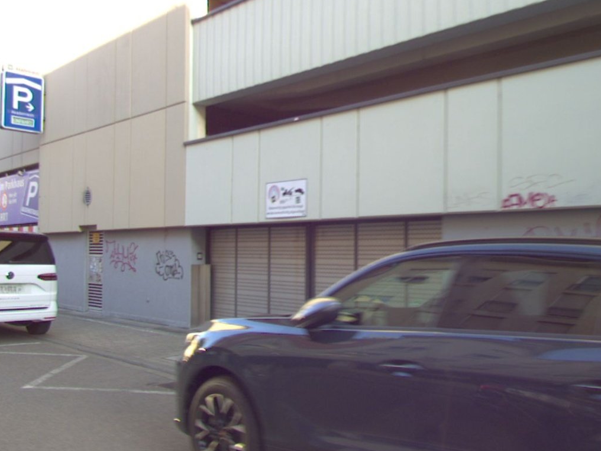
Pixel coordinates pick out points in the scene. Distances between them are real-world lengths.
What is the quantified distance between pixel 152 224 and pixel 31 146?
7.44 meters

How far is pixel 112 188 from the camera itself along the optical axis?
551 inches

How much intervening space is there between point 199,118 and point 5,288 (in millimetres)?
4673

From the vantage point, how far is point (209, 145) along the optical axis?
1126cm

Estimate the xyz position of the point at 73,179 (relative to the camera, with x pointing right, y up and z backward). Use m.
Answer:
(-5.79, 1.14, -15.55)

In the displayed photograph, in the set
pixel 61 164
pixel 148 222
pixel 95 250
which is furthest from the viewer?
pixel 61 164

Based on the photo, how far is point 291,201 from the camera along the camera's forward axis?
375 inches

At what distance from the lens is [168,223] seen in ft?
39.8

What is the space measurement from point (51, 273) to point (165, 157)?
3.14 m

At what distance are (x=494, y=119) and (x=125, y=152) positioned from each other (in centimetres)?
906

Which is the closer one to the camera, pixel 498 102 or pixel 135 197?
pixel 498 102

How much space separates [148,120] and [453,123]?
7.62 metres

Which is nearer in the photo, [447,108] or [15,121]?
[447,108]

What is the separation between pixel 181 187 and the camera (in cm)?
1191

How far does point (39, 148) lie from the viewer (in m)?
17.4

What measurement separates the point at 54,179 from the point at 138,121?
4.59 meters

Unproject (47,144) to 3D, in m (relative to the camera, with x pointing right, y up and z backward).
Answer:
(-6.96, 2.16, -16.85)

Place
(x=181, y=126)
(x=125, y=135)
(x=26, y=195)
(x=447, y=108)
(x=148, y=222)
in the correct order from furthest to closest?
(x=26, y=195) > (x=125, y=135) > (x=148, y=222) > (x=181, y=126) > (x=447, y=108)

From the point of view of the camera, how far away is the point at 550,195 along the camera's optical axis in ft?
21.2

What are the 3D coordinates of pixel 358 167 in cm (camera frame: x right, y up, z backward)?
(86, 81, -855)

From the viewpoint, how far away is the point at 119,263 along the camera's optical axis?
13.9m

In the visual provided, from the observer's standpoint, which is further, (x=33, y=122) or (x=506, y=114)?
(x=33, y=122)

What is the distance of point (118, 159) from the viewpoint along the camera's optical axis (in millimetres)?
13819
